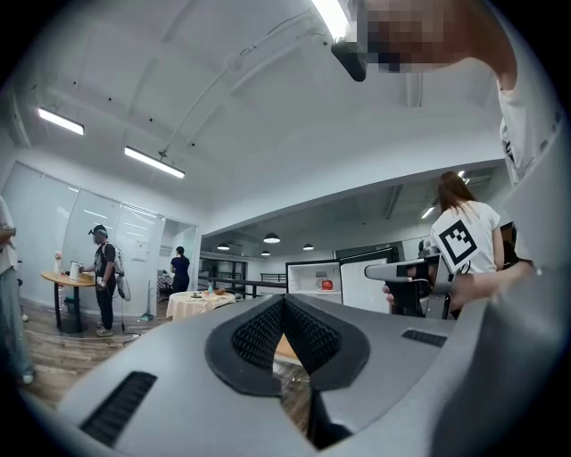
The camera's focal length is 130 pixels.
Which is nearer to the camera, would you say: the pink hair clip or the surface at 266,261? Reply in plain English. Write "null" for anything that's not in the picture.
null
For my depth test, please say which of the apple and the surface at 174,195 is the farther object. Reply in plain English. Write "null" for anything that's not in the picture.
That would be the surface at 174,195.
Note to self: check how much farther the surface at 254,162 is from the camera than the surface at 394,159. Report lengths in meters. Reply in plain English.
The gap is 1.55 metres.
